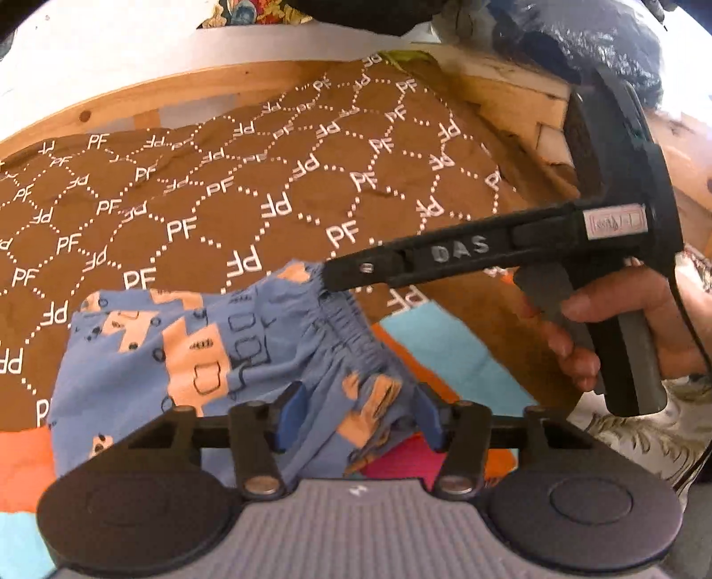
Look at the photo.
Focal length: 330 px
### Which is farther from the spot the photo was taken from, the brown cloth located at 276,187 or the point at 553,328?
the brown cloth located at 276,187

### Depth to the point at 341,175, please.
34.0 cm

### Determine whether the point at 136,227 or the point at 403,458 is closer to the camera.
the point at 403,458

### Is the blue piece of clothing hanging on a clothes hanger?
No, it's lying flat.

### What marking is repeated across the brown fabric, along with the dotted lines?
The white letters "PF"

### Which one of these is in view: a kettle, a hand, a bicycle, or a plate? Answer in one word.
Hand

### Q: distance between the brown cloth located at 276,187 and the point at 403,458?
29.0 cm

